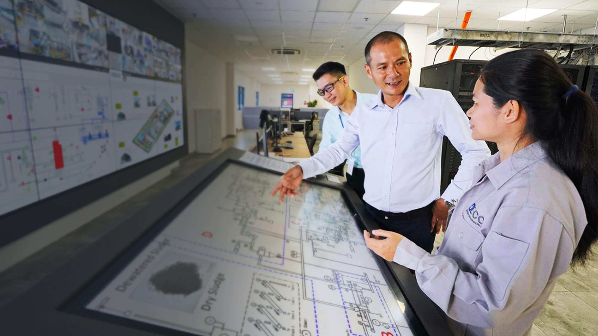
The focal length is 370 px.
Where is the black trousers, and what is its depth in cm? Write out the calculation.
Location: (408, 224)
Edge pixels: (365, 208), (435, 234)
Size in the image = sqrt((435 - 365)^2 + (234 - 208)^2) = 75 px
True size: about 32.4 cm
Depth = focal length * true size / size in the image = 370 * 32.4 / 75 = 159.8 cm
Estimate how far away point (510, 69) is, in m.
0.920
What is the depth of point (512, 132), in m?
0.961
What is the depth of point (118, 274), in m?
0.686
